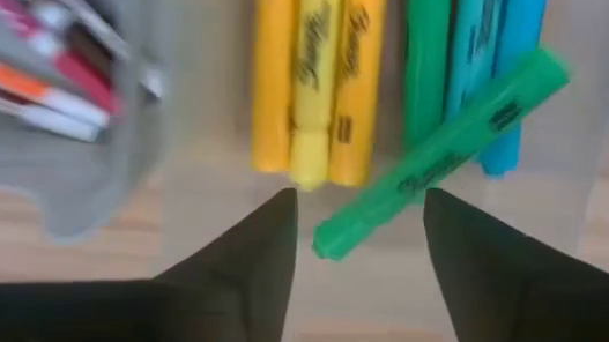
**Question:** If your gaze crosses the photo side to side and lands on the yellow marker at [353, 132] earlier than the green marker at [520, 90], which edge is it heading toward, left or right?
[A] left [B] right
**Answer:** [B]

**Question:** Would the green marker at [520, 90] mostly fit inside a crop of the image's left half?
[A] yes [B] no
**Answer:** [B]

